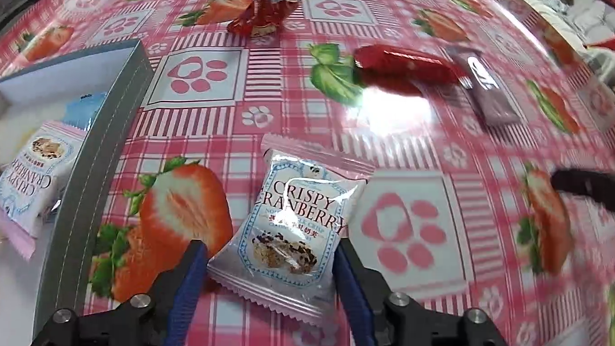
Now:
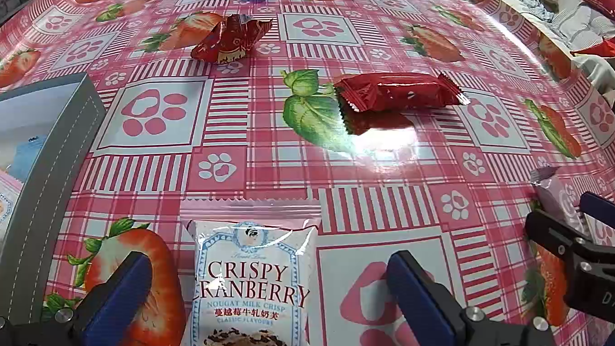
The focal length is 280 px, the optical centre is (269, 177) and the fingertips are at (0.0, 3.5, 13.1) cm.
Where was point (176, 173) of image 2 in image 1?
[222, 121]
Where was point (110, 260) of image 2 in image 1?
[164, 190]
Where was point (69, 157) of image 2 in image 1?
[126, 108]
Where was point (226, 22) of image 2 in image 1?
[259, 2]
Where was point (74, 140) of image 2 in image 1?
[131, 94]
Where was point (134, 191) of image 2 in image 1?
[185, 135]
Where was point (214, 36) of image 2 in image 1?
[249, 13]
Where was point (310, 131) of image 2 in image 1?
[333, 92]
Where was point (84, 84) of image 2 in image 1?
[138, 48]
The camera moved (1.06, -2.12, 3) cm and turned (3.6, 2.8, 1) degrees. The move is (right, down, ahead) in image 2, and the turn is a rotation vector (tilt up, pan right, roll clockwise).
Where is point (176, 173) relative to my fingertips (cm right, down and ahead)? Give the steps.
Same point in image 1: (222, 121)
Lens distortion: small
Corrected for the turn = (222, 121) rotated by (-3.6, -2.8, -1) degrees = (208, 140)
Parallax in y = 140 - 173 = -33 px
Pixels from centre = 140 - 177 = -37 px
Depth = (focal length × move down - pixels from centre × move ahead) / parallax = (280 × (-2.12) - (-37) × 3) / (-33) = (-593.6 - (-111)) / (-33) = -482.6 / (-33) = 14.6 cm
Right of the camera ≈ -5.0 cm
Down from the camera ≈ -0.2 cm
From the fingertips = (right, down, depth) - fingertips = (-5.0, -0.2, 14.6) - (0.0, 3.5, 13.1) = (-5.0, -3.7, 1.5) cm
Between the fingers? no
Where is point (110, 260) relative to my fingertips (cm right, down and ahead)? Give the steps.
Same point in image 1: (164, 190)
Lens distortion: too large to triangulate
Estimated depth ≈ 11.2 cm
Right of the camera ≈ -7.5 cm
Down from the camera ≈ 3.9 cm
From the fingertips = (right, down, depth) - fingertips = (-7.5, 3.9, 11.2) - (0.0, 3.5, 13.1) = (-7.5, 0.4, -1.9) cm
Between the fingers? no
